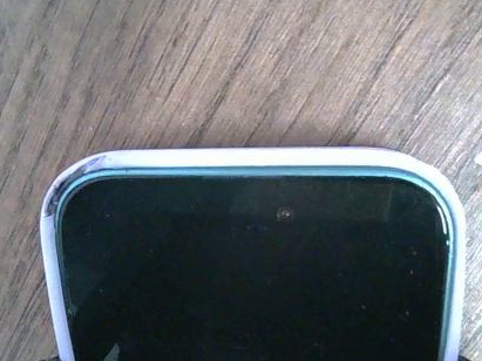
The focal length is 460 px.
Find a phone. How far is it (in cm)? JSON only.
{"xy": [257, 301], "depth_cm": 8.5}
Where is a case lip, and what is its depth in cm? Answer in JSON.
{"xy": [400, 165], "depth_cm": 7.6}
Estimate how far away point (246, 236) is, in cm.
8.2
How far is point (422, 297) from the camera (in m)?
0.08
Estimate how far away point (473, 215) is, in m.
0.09
